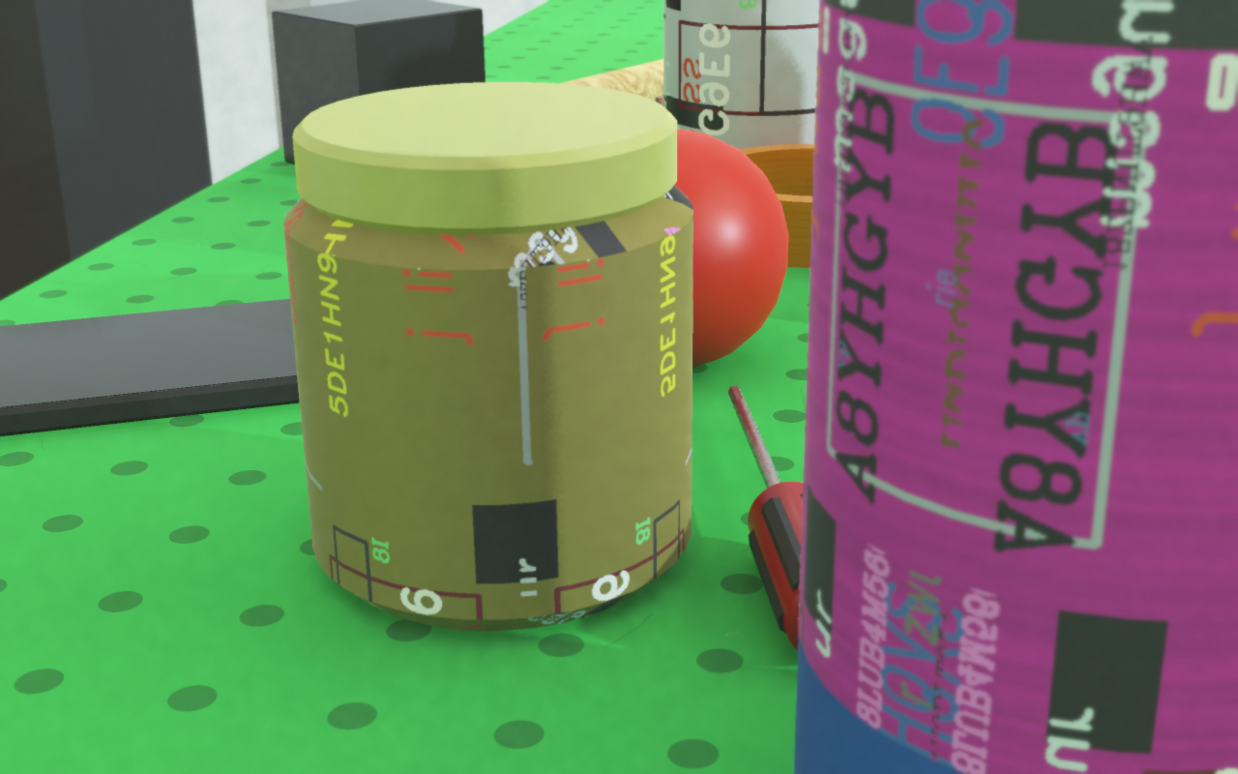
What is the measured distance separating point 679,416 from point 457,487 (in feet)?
0.17

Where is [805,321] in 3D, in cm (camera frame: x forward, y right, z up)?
(50.7, 6.0, 2.1)

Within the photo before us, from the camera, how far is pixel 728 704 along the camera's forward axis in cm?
30.0

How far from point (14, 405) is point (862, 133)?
300mm

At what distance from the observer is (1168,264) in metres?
0.18

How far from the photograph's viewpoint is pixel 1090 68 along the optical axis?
0.17 m

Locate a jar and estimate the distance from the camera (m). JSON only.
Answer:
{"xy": [493, 348], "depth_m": 0.298}

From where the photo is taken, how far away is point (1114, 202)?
0.581 feet

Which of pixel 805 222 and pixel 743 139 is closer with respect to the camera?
pixel 805 222

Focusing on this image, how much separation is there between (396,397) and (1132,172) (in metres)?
0.17

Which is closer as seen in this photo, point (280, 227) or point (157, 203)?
point (280, 227)

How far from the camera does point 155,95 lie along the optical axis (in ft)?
7.21

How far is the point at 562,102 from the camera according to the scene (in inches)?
13.27

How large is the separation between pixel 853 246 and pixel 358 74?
492mm

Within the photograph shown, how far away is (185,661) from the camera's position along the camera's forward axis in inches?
12.48

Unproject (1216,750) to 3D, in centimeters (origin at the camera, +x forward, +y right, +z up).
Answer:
(20.0, 7.6, -4.6)

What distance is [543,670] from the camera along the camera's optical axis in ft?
1.02
